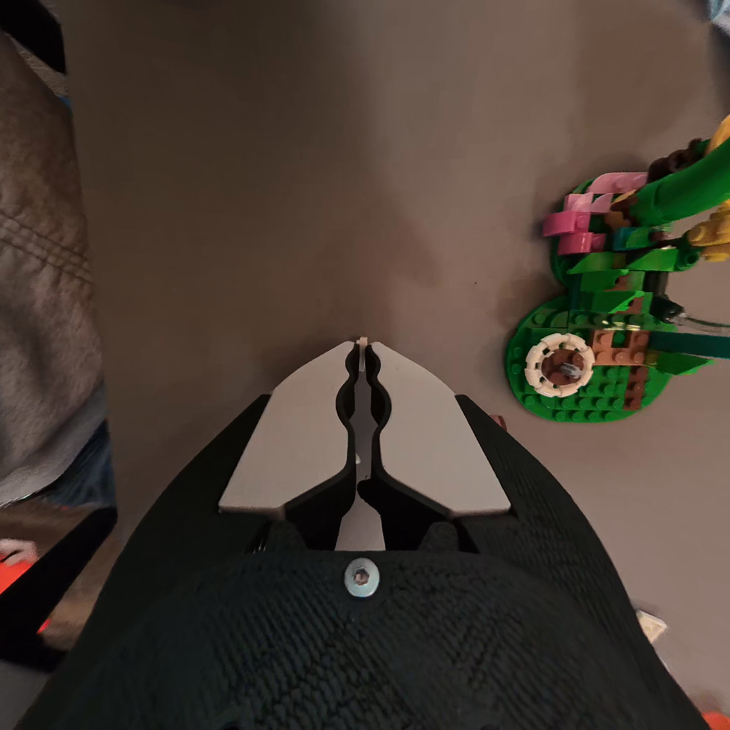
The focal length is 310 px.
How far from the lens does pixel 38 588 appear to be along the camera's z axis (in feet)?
1.053

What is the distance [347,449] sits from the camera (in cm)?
7.7

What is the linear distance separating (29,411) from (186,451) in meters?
0.116

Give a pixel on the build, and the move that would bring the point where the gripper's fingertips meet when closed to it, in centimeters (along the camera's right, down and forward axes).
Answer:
[592, 355], offset (9.8, 0.4, -1.3)

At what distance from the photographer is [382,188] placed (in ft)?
0.450

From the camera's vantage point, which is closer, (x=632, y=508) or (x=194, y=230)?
(x=194, y=230)

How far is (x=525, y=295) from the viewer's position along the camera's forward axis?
0.478 ft

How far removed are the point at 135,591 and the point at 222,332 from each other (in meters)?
0.122

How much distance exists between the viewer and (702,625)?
18.4 cm

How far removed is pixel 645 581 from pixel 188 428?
0.277 m

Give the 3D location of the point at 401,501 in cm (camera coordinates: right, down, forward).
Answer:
(0.8, 3.1, 6.9)

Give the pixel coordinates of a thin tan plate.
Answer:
(362,349)

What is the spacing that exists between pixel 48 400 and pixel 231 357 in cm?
14.6

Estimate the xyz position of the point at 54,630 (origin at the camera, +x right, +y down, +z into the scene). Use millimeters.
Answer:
(-1201, 1027, 1183)

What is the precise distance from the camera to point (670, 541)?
173 millimetres

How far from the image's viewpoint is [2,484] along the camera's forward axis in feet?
0.732

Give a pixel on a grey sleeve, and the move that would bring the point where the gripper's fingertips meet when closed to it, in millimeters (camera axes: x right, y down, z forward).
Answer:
[39, 276], offset (-195, -45, 40)

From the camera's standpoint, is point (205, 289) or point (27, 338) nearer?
point (205, 289)

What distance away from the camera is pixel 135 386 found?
0.163 meters

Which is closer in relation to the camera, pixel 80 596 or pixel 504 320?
pixel 504 320
